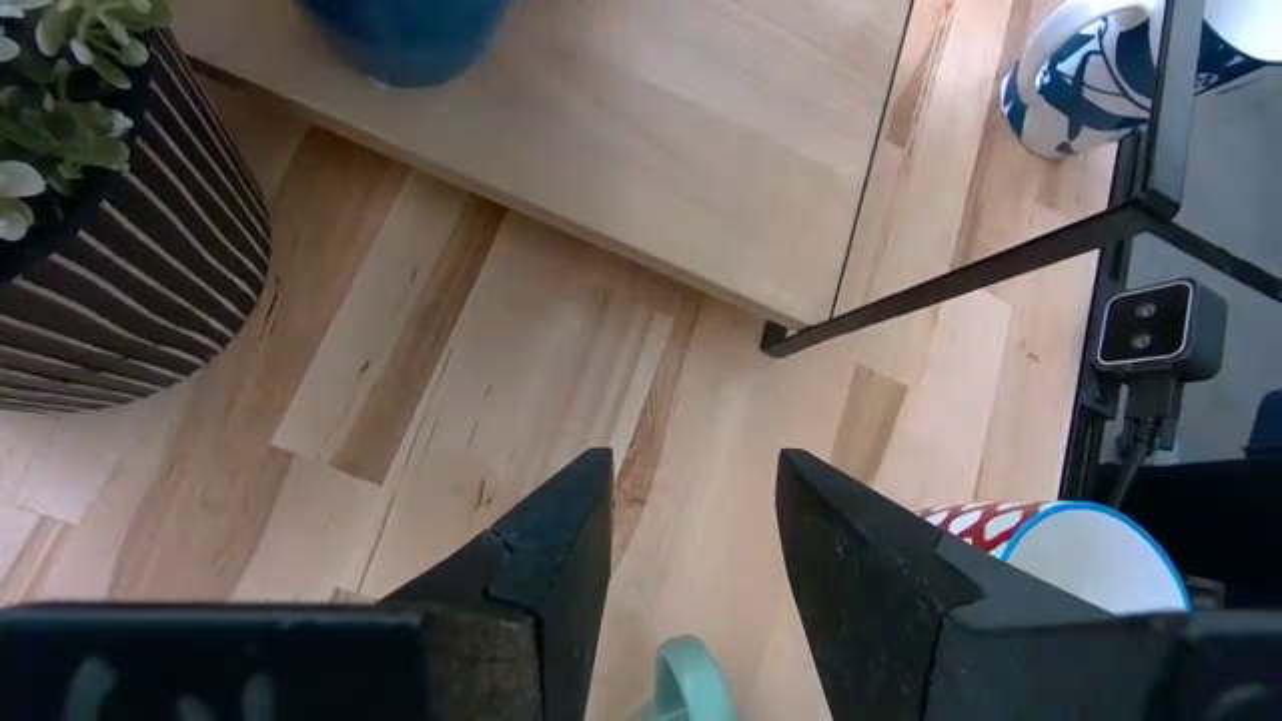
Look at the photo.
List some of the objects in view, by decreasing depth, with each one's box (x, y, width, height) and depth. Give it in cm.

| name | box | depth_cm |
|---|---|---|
| blue and white mug | [1000, 0, 282, 158] | 32.5 |
| small black camera | [1094, 278, 132, 105] | 31.9 |
| wooden shelf | [174, 0, 735, 324] | 27.0 |
| red patterned mug | [919, 501, 271, 114] | 22.8 |
| striped plant pot | [0, 32, 270, 379] | 17.5 |

